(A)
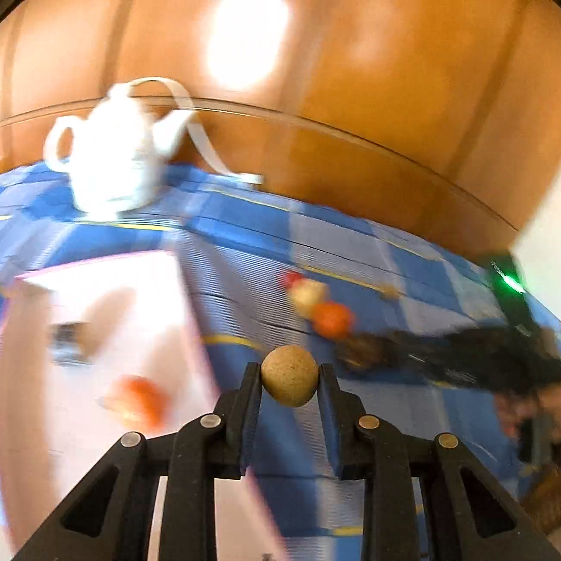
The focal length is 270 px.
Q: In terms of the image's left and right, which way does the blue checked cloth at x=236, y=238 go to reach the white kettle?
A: left
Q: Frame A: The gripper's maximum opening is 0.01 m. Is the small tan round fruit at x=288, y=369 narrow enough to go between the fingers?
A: No
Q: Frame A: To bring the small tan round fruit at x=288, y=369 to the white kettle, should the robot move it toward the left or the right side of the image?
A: left
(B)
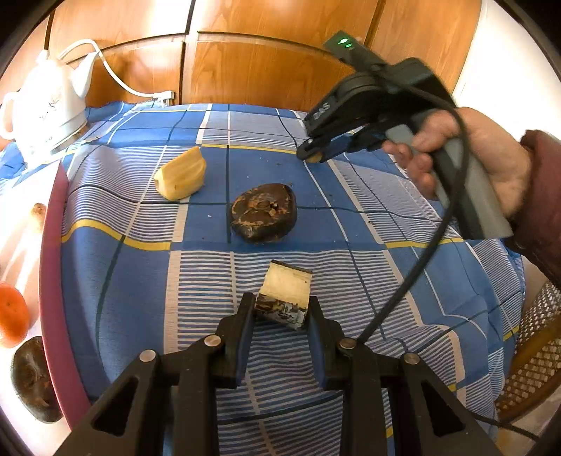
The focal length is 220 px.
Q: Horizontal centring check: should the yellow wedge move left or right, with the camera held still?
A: right
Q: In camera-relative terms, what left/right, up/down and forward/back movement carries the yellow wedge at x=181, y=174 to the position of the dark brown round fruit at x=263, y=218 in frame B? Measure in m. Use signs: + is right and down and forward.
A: 0.068, 0.039, -0.016
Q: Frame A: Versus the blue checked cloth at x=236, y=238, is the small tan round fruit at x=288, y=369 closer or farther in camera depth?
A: closer
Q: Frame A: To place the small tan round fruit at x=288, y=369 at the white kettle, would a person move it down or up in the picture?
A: up
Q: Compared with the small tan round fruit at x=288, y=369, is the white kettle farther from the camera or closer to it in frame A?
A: farther
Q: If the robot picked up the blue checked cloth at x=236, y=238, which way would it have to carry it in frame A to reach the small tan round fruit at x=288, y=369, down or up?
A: down
